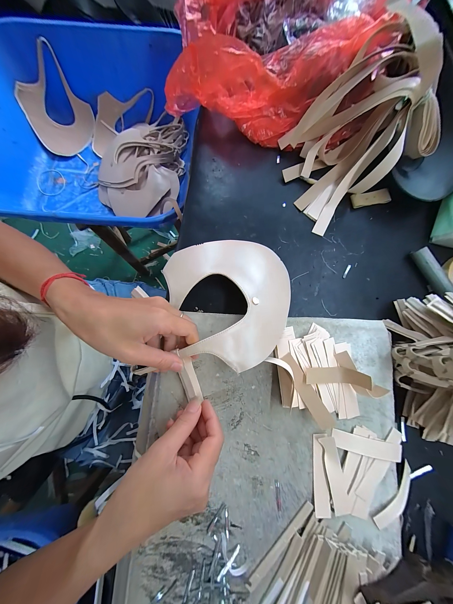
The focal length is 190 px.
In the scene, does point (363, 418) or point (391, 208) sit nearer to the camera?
point (363, 418)

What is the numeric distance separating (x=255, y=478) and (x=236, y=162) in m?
0.444

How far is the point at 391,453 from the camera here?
231 millimetres

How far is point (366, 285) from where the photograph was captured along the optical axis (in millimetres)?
291

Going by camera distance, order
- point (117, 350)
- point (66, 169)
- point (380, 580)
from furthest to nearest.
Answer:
point (66, 169) → point (380, 580) → point (117, 350)

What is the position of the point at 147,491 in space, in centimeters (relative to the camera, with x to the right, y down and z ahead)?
(-6.3, 15.3, 15.6)

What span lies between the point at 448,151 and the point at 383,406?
1.287ft

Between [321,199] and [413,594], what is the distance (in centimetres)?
46.6

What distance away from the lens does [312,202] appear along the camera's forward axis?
0.989ft

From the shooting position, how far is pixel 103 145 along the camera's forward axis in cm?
59.9

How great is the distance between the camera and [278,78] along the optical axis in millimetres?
270

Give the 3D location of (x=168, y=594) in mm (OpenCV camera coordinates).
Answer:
(-61, 310, 205)

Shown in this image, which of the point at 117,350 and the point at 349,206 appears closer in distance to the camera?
the point at 117,350

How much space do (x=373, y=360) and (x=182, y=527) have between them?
0.974 ft

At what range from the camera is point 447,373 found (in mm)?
193

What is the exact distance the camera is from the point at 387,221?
0.310 meters

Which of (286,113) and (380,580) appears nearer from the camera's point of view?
(380,580)

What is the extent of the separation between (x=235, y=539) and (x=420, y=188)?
1.707 ft

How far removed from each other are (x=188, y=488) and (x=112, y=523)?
0.193 feet

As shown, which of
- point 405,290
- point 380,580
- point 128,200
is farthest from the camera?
point 128,200

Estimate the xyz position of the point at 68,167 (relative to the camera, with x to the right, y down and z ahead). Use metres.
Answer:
(-0.494, -0.421, 0.604)

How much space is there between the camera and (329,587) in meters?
0.197

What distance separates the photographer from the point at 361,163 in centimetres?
28.2
